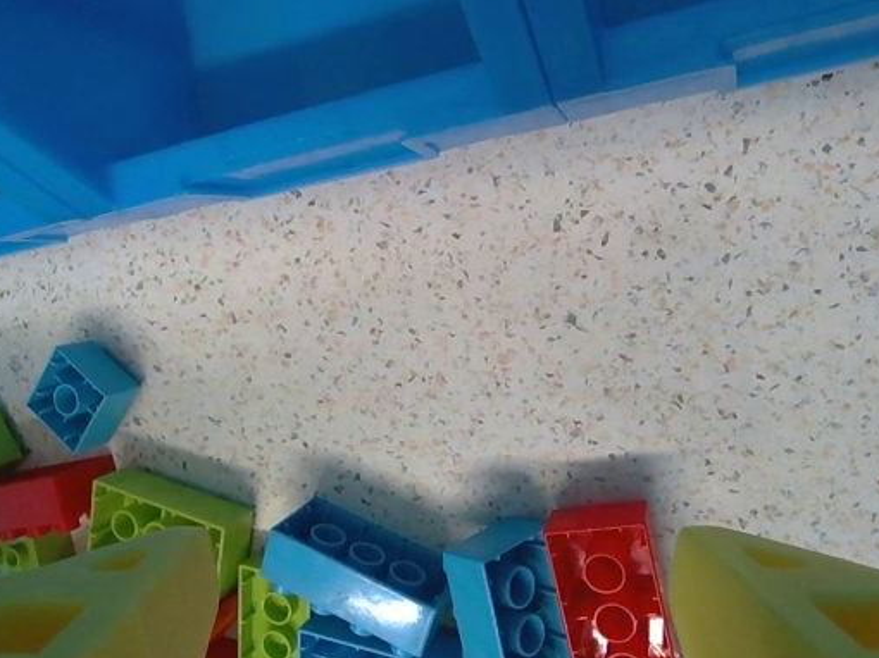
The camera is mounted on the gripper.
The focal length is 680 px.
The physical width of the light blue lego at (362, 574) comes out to 3 centimeters.
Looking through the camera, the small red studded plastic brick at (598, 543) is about 21 centimeters away.
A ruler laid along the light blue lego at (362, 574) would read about 6 centimeters.
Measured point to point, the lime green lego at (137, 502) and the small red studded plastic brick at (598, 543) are 18 centimeters apart.
